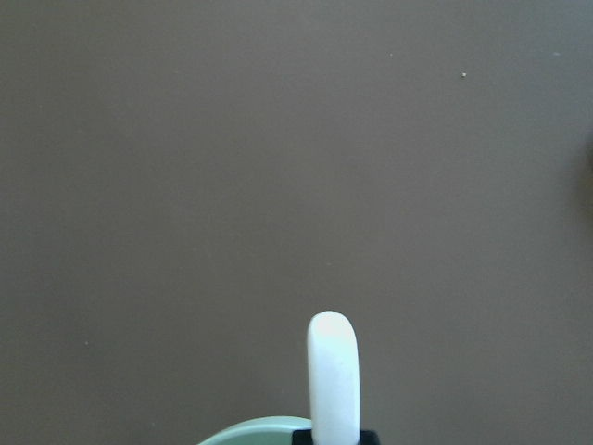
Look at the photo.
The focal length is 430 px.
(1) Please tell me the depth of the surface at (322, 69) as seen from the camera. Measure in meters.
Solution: 0.255 m
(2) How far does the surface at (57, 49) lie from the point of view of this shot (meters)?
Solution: 0.274 m
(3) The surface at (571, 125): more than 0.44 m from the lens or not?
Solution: no
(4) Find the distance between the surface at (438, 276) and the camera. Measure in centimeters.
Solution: 23.9 cm
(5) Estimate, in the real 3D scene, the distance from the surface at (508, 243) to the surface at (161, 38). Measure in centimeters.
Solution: 24.0 cm
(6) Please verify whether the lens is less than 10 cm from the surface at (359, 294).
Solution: no
